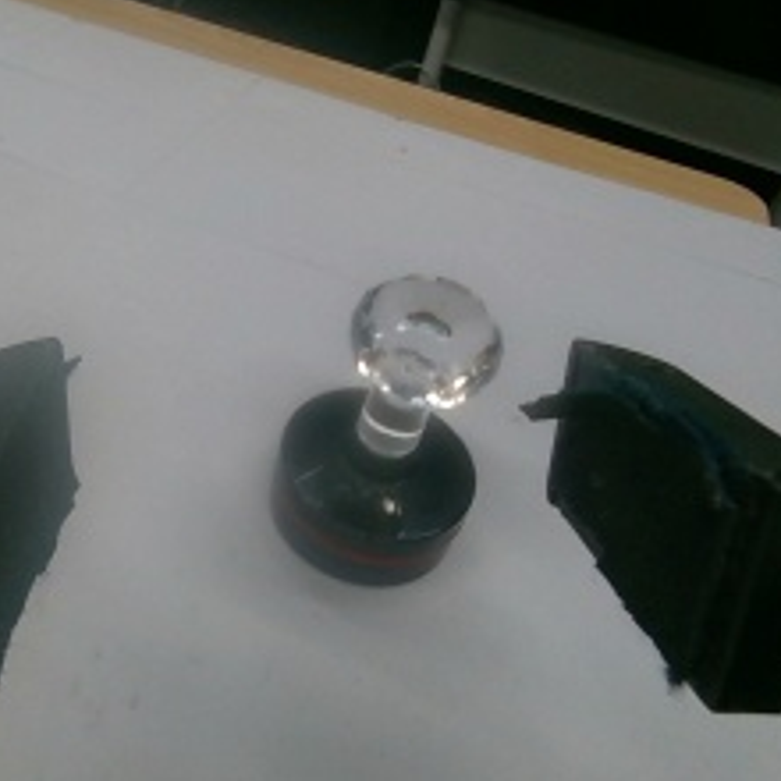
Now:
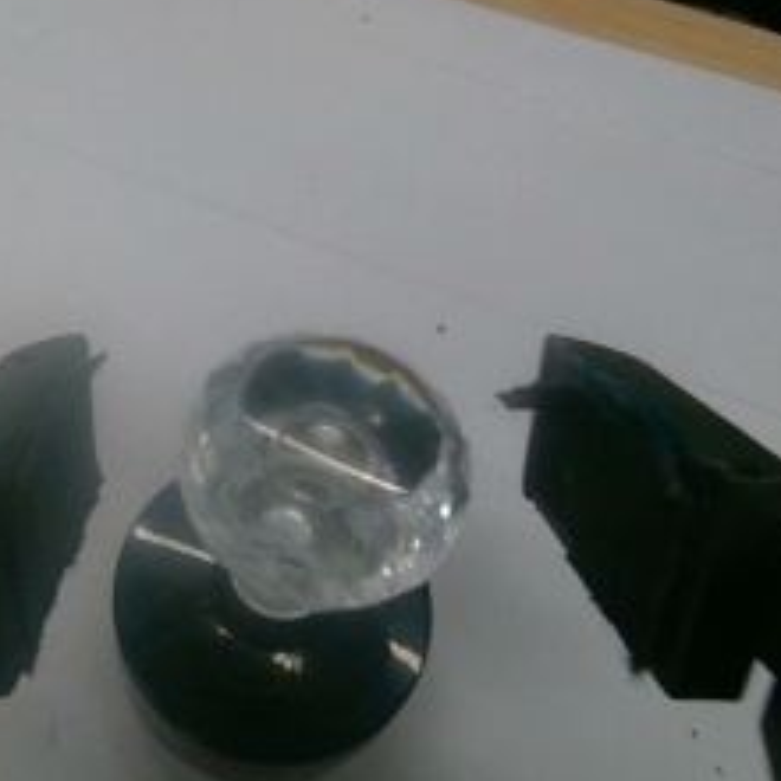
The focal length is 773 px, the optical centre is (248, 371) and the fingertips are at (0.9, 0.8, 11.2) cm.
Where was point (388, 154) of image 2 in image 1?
[425, 238]
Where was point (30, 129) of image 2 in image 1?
[171, 209]
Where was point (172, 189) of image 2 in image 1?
[272, 252]
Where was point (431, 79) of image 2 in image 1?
[453, 192]
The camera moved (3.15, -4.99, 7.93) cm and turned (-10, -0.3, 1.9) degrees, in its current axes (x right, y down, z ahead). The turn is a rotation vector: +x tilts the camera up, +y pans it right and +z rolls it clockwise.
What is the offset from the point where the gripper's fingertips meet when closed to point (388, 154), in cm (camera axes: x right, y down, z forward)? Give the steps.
Match in image 1: (425, 238)
Lens distortion: small
With the camera's turn undone = (425, 238) rotated by (10, 0.3, -1.9) degrees = (431, 87)
Shift in y = 87 - 154 = -67 px
Pixels from centre = 87 - 371 = -284 px
Depth = (focal length * move down - pixels from centre * move ahead) / shift = (773 * (-4.99) - (-284) * 7.93) / (-67) = (-3857.27 - (-2252.12)) / (-67) = -1605.15 / (-67) = 24.0 cm
Right of the camera = (x - centre x) * depth / focal length = (388 - 248) * 24.0 / 773 = 4.3 cm
Down from the camera = (y - centre y) * depth / focal length = (154 - 371) * 24.0 / 773 = -6.7 cm
Offset = (right, down, depth) - fingertips = (4.3, -6.7, 24.0) - (0.9, 0.8, 11.2) = (3.4, -7.5, 12.8) cm
Between the fingers? no
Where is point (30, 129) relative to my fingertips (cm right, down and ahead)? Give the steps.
Match in image 1: (171, 209)
Lens distortion: small
With the camera's turn undone = (171, 209) rotated by (10, 0.3, -1.9) degrees = (163, 64)
Shift in x = 163 - 30 = 133 px
Pixels from centre = 163 - 248 = -85 px
Depth = (focal length * move right - pixels from centre * move ahead) / shift = (773 * 3.15 - (-85) * 7.93) / 133 = (2434.95 - (-674.05)) / 133 = 3109 / 133 = 23.4 cm
Right of the camera = (x - centre x) * depth / focal length = (30 - 248) * 23.4 / 773 = -6.6 cm
Down from the camera = (y - centre y) * depth / focal length = (129 - 371) * 23.4 / 773 = -7.3 cm
Offset = (right, down, depth) - fingertips = (-6.6, -7.3, 23.4) - (0.9, 0.8, 11.2) = (-7.5, -8.1, 12.2) cm
Between the fingers? no
